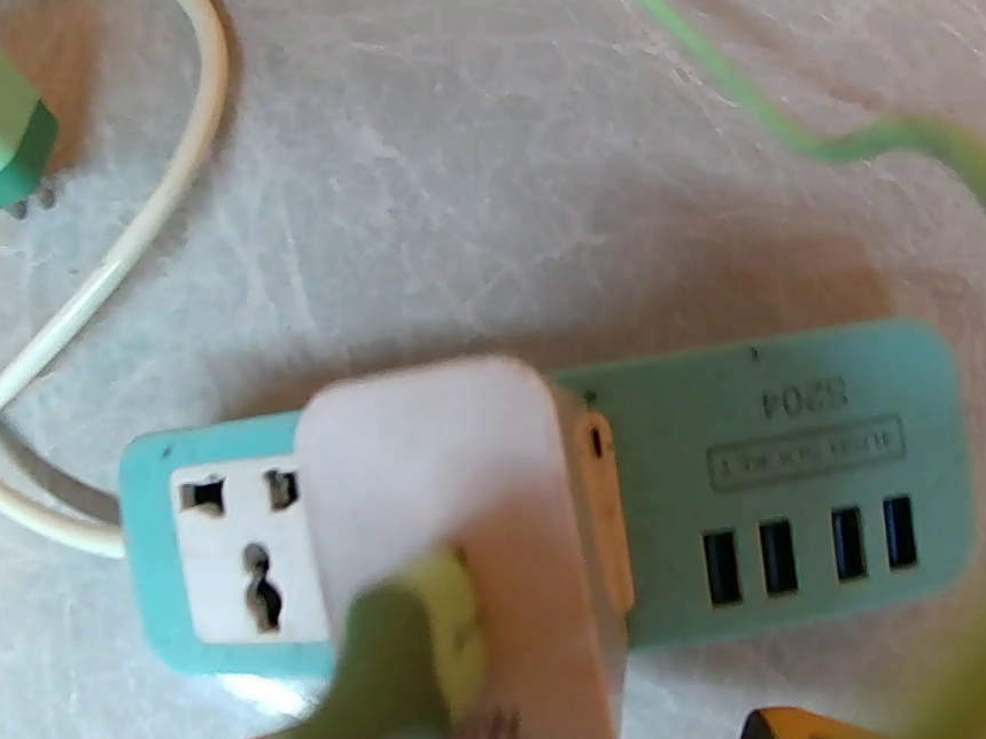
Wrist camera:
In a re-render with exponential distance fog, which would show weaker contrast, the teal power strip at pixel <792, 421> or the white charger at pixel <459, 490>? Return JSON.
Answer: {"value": "the teal power strip"}
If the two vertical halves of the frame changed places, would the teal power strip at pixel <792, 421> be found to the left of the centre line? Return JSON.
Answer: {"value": "yes"}
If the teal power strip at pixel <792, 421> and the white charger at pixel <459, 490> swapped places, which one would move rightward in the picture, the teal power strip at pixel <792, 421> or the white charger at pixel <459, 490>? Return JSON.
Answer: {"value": "the white charger"}
